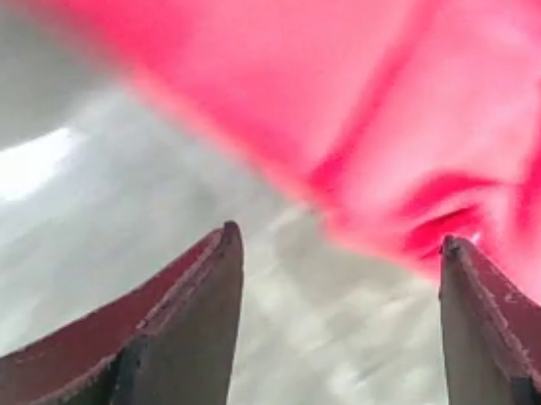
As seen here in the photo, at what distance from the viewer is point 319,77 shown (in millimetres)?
234

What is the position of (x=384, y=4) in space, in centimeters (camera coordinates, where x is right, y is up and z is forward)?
(3.6, 6.2, 23.5)

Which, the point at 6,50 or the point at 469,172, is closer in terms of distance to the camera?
the point at 6,50

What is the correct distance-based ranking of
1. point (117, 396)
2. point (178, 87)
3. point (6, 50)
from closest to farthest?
1. point (117, 396)
2. point (6, 50)
3. point (178, 87)

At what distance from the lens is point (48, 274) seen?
21.7 centimetres

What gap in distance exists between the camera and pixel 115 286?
22.9 cm

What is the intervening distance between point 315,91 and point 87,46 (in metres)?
0.068

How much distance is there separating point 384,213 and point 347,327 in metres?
0.058

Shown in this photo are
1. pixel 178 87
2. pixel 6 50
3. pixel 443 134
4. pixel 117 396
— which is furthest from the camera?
pixel 443 134

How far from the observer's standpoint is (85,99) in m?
0.207

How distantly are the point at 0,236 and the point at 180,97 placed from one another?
5.9cm

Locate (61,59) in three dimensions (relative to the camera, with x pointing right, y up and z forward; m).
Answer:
(-0.052, 0.036, 0.201)

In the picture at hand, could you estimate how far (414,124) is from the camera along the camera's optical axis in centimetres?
23.8

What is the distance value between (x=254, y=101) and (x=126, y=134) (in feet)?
0.125

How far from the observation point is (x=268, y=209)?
0.814 ft

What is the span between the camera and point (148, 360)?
0.093 m

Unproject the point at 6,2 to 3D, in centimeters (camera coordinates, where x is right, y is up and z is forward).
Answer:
(-6.2, 4.8, 19.0)

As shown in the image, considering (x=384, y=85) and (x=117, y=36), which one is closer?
(x=117, y=36)

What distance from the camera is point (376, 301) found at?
28.6 cm

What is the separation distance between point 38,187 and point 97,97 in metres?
0.028

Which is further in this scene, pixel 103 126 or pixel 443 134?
pixel 443 134

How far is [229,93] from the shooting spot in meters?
0.224

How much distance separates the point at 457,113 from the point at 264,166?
0.063 m
